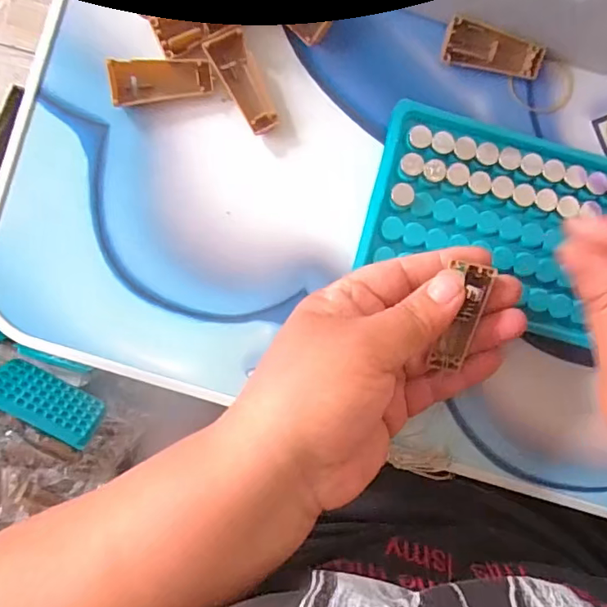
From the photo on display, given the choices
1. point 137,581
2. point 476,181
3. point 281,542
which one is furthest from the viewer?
point 476,181

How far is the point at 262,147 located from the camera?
266 mm

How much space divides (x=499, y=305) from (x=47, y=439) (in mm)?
526

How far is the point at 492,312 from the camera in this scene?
23.2 cm

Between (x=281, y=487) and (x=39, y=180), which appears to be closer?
(x=281, y=487)

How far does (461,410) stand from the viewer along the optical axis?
270 millimetres

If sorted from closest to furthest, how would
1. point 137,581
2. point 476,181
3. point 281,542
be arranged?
point 137,581 → point 281,542 → point 476,181

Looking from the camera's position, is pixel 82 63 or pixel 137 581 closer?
pixel 137 581

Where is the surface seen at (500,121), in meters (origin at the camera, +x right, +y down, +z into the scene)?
(0.103, -0.096, 0.272)

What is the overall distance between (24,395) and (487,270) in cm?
55.0

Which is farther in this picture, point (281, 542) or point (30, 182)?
point (30, 182)

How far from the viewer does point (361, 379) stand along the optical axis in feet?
0.633

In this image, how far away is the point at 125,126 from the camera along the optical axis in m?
0.265

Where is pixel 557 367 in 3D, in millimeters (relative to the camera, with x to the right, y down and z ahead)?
(130, 33, 264)

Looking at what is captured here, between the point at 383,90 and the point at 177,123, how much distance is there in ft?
0.353

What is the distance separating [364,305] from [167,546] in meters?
0.123

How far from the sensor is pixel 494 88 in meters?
0.269

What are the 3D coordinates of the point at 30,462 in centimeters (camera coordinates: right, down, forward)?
(-28.3, 16.5, 53.6)

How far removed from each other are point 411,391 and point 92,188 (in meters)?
0.188

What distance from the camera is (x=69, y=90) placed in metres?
0.263

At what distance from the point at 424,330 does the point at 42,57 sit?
0.234 metres

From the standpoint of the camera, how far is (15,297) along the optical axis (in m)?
0.260

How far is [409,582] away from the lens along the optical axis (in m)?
0.224
